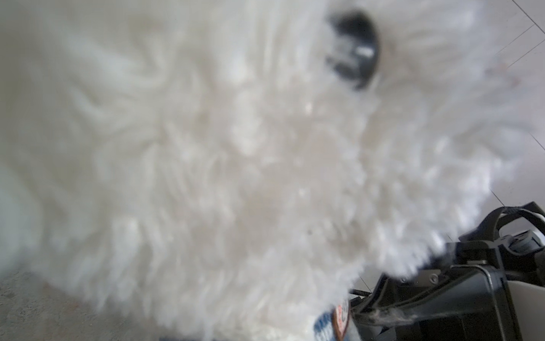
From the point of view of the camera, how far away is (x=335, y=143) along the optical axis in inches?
2.30

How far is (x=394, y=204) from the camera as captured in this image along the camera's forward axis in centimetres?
6.2

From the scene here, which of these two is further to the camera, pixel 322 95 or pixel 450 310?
pixel 450 310

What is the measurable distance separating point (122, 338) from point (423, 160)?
0.341 metres

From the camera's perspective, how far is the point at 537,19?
63.1 centimetres

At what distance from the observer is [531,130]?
0.648m

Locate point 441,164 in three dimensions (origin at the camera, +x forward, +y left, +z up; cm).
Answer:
(6.0, -3.7, 0.1)

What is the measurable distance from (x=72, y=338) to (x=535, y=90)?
3.089 feet

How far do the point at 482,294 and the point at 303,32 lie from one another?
17.5 centimetres

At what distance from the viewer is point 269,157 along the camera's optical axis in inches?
2.17

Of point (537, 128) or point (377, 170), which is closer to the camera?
point (377, 170)

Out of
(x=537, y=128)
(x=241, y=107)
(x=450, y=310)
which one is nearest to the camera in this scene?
(x=241, y=107)

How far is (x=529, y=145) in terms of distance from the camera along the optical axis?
0.651 metres

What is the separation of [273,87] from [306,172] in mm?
18

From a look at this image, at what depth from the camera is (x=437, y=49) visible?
62 millimetres

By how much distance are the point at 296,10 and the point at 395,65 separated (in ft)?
0.085

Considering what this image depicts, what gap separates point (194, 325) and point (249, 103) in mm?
52

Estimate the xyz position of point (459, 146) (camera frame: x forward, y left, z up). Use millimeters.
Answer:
(60, -40, 5)

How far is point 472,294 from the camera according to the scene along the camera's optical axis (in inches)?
5.95

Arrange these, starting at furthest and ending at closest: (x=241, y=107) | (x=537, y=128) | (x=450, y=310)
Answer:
(x=537, y=128), (x=450, y=310), (x=241, y=107)

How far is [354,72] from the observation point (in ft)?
0.196

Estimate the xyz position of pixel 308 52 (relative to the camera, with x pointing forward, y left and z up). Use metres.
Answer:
(0.056, -0.007, 0.023)

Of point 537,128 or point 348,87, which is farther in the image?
point 537,128
